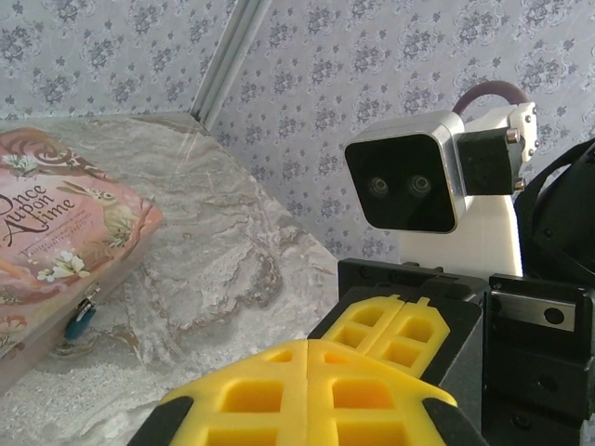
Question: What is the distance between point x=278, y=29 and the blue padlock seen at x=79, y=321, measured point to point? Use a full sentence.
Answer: The 3D distance between point x=278, y=29 and the blue padlock seen at x=79, y=321 comes to 609 mm.

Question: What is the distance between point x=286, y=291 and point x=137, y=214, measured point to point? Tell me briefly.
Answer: The 3D distance between point x=286, y=291 and point x=137, y=214 comes to 254 mm.

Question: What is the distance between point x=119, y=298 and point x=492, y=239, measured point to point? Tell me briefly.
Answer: The 3D distance between point x=119, y=298 and point x=492, y=239 comes to 393 mm.

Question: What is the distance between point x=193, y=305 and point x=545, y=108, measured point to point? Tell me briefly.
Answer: The 3D distance between point x=193, y=305 and point x=545, y=108 comes to 562 mm.

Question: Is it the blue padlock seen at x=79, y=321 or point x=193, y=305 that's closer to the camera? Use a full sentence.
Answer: The blue padlock seen at x=79, y=321 and point x=193, y=305 differ in depth, and the closer of them is the blue padlock seen at x=79, y=321.

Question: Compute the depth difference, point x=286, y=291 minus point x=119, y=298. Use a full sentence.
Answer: The camera's distance to point x=286, y=291 is greater than its distance to point x=119, y=298 by 151 mm.

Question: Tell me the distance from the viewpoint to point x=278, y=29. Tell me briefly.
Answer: The distance from the camera to point x=278, y=29 is 694 mm.

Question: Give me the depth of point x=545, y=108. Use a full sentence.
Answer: From where the picture was taken, point x=545, y=108 is about 525 mm away.

